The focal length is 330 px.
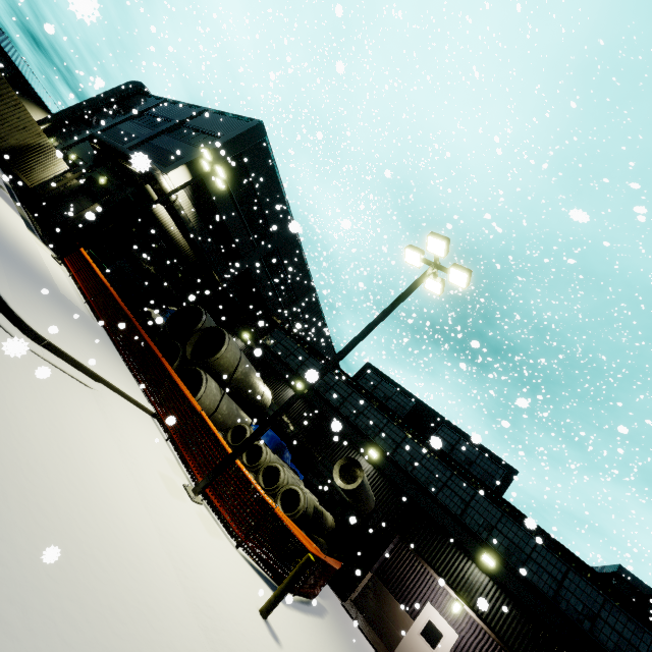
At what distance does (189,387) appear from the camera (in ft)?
46.5

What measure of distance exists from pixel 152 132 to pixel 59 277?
17.2 m

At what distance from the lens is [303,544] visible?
28.1 ft

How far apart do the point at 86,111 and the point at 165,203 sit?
2440cm

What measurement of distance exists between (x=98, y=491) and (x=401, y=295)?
881cm

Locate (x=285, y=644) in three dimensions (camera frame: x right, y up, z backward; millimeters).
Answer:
(-772, -6111, -6258)

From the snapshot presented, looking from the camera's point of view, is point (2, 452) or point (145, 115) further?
point (145, 115)

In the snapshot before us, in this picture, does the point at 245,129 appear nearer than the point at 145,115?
Yes

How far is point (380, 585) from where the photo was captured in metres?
15.0

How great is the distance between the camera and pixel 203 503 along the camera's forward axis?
8031mm

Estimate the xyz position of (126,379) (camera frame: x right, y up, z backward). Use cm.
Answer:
(-627, -168, -1026)

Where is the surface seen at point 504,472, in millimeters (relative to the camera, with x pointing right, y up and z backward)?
(9735, -7960, -17750)

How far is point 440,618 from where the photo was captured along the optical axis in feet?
45.8

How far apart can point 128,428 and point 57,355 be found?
2298 millimetres

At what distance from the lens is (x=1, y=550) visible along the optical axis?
303 centimetres

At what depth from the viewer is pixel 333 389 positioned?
19594mm

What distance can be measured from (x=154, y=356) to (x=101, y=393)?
365 cm

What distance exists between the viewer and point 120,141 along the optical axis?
26.4 m

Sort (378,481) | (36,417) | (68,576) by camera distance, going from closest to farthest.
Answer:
(68,576) < (36,417) < (378,481)

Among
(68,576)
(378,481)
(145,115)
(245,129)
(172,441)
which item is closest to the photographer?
(68,576)

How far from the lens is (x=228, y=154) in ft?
71.2

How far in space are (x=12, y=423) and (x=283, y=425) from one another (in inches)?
593
